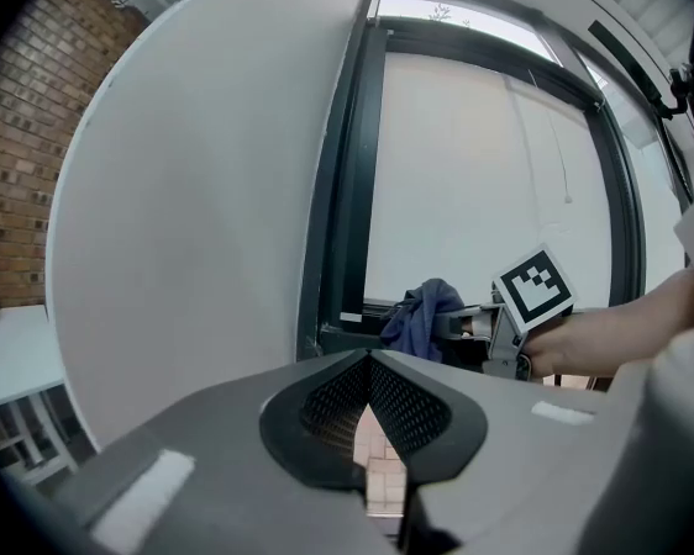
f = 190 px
Q1. Report the depth value at the cloth at (421, 321). Give it in millimeters. Roughly is fine.
A1. Looks like 208 millimetres.

Q2. Is the spot at (445, 255) further back in the scene than the spot at (399, 398)? (yes/no)
A2. Yes

Q3. I'd like the distance from the camera to the spot at (357, 243). Give it in millimeters. Roughly is fine.
A3. I'd say 282 millimetres.

Q4. I need the actual distance from the cloth at (421, 321) to the spot at (309, 180), not the on-screen one. Give it in millimeters. Roughly is fine.
A4. approx 262 millimetres

Q5. Estimate how far the spot at (399, 398) lies from the spot at (456, 125) in the physical scene. Give it in millimeters. Roughly is fine.
A5. approx 536 millimetres

Q6. Estimate how far the spot at (509, 143) lies from the spot at (445, 255) in the physical scene. Give it in millimeters. Roughly is fine.
A6. Best guess: 355 millimetres.

Q7. What's the length of the vector from the spot at (356, 206) to the spot at (357, 243), in millimeters? Roughly is fine.
A7. Looks like 60 millimetres.

Q8. Need depth of the spot at (509, 143) from the camera. Give it in millimeters. Roughly is fine.
A8. The depth is 294 millimetres.

